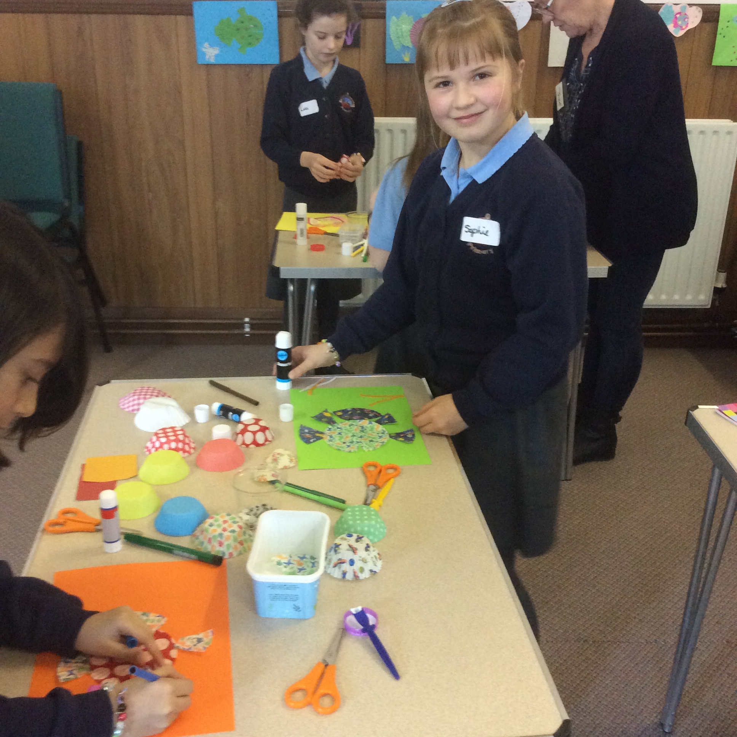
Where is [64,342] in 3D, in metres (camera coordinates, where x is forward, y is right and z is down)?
(0.79, -0.33, -0.03)

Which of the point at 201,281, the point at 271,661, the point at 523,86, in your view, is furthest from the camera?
the point at 201,281

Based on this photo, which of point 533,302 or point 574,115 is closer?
point 533,302

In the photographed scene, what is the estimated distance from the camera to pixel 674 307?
3.46m

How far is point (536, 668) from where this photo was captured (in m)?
0.75

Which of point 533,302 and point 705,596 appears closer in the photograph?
point 533,302

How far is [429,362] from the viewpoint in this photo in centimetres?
141

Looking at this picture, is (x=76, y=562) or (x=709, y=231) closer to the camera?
(x=76, y=562)

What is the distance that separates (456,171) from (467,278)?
0.61ft

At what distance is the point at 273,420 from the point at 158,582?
0.41 meters

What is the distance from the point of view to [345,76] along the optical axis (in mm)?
2875

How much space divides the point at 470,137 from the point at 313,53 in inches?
71.4

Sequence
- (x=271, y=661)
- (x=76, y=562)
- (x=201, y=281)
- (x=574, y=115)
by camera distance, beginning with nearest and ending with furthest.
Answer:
1. (x=271, y=661)
2. (x=76, y=562)
3. (x=574, y=115)
4. (x=201, y=281)

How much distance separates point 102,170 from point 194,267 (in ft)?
1.87

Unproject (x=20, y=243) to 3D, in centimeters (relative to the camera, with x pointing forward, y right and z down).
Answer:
(72, -34, -12)

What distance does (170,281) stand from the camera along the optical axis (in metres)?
3.46

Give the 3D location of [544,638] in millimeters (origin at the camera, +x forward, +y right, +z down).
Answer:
(1770, 423, 651)

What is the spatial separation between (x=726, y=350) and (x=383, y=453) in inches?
116

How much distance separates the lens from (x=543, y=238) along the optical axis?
112 cm

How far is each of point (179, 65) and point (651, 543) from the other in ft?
8.51

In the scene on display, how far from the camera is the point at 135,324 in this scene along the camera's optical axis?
11.4 feet

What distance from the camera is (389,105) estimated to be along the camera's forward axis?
3.21m

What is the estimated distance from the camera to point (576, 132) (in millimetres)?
2205
